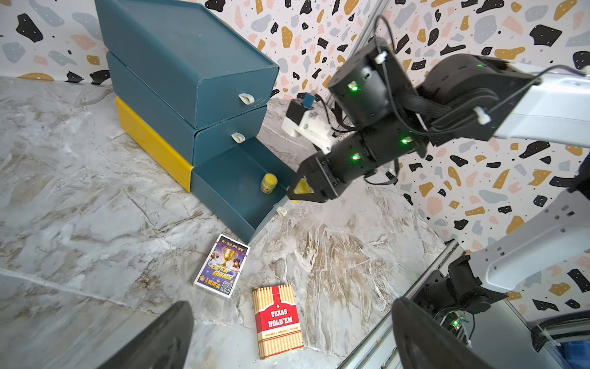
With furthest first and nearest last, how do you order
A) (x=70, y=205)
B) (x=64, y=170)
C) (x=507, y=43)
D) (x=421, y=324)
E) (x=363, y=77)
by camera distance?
(x=507, y=43) > (x=64, y=170) > (x=70, y=205) > (x=363, y=77) > (x=421, y=324)

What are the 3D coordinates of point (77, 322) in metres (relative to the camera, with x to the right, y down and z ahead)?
(-0.263, 0.151, 0.251)

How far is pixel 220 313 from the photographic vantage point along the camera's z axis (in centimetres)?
31.7

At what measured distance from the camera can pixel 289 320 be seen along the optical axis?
1.095 ft

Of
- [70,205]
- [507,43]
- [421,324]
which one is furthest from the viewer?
[507,43]

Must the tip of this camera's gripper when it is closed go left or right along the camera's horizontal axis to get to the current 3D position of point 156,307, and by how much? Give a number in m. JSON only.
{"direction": "left", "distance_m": 0.192}

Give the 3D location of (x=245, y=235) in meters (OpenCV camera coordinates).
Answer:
(-0.087, 0.078, 0.381)

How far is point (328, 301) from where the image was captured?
40.1cm

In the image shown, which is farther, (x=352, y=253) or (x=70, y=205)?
(x=352, y=253)

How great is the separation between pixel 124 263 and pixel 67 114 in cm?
32.0

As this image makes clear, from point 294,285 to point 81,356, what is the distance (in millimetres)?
292

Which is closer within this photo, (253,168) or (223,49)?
(223,49)

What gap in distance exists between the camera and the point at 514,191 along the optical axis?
592 millimetres

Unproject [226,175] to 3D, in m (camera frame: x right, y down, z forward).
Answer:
(-0.149, -0.031, 0.471)

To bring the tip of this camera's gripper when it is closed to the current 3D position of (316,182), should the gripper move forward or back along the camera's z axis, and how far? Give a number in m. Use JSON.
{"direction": "forward", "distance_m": 0.201}

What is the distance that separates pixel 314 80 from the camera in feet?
2.784

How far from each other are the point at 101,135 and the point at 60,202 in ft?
0.496

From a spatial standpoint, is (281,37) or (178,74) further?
(281,37)

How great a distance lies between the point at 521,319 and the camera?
2.016 ft

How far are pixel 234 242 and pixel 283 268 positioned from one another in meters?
0.108

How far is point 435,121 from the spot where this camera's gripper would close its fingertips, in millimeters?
213

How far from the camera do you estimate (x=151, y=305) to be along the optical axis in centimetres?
28.9

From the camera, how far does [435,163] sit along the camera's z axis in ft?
2.384

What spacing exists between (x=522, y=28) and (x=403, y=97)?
0.632 meters

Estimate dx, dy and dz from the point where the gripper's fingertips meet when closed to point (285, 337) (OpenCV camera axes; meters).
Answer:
(-0.011, 0.160, 0.222)

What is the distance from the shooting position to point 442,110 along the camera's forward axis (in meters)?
0.199

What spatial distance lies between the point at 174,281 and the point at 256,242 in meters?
0.148
